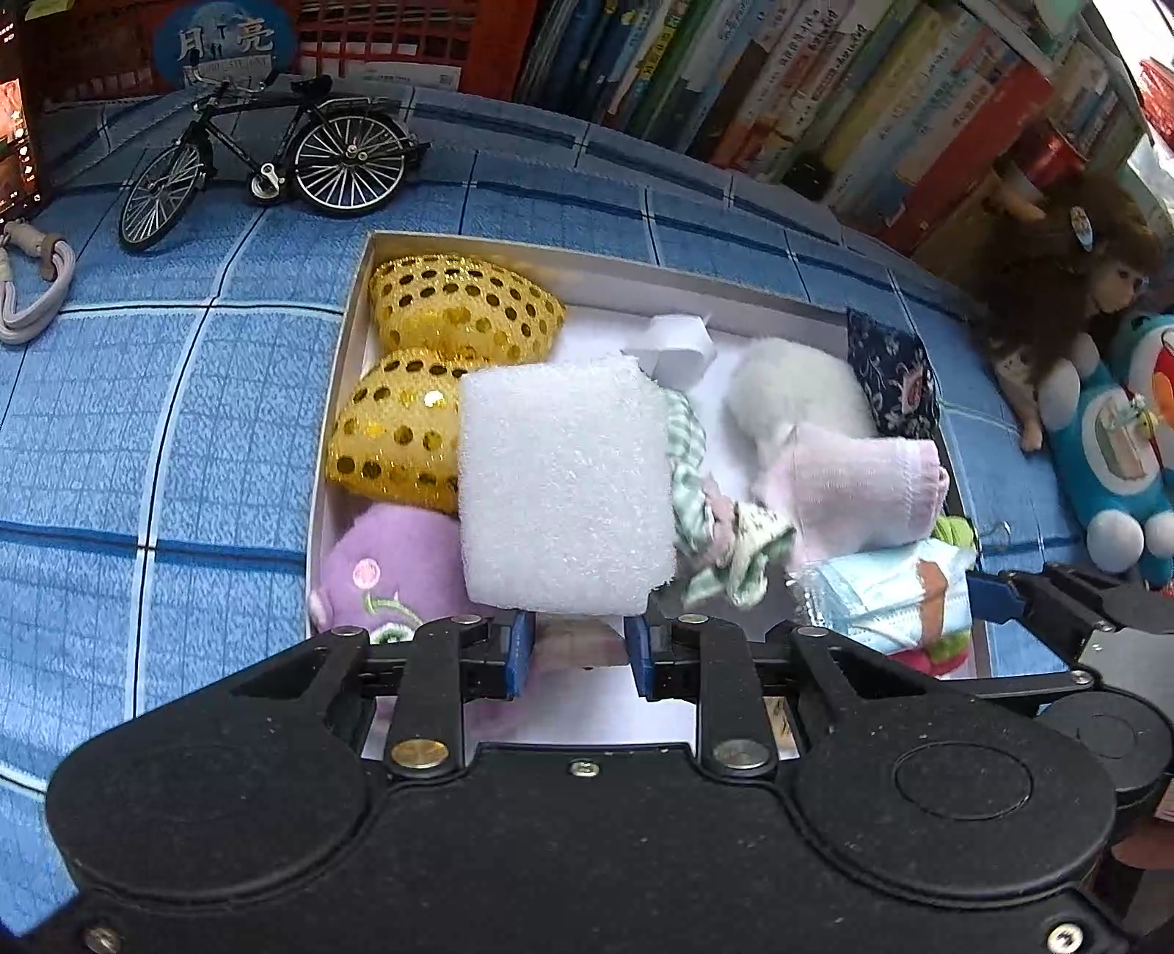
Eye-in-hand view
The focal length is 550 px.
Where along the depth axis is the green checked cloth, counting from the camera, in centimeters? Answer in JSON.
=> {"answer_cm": 17.7}
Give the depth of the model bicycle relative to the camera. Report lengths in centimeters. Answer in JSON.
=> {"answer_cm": 24.0}
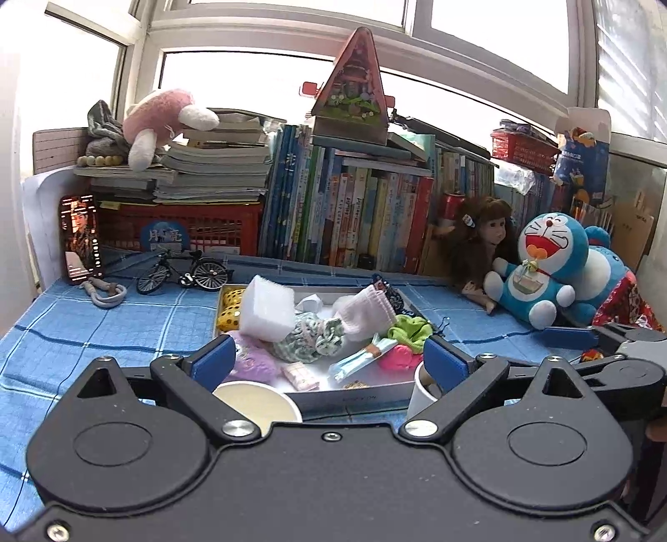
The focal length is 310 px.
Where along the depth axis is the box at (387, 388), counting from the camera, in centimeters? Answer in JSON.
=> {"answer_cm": 31.3}
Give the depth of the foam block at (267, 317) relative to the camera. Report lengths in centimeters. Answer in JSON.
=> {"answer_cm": 33.9}
